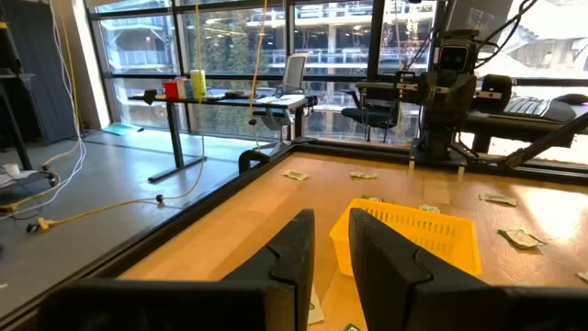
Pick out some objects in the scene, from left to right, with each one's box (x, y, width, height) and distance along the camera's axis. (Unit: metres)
- white paper cup: [3, 164, 17, 13], 2.577 m
- red box: [163, 81, 15, 17], 2.374 m
- yellow container: [190, 70, 17, 28], 2.313 m
- crumpled banknote: [282, 169, 28, 12], 0.661 m
- yellow container: [330, 199, 151, 78], 0.377 m
- crumpled banknote: [479, 193, 38, 14], 0.556 m
- crumpled banknote: [498, 229, 49, 20], 0.420 m

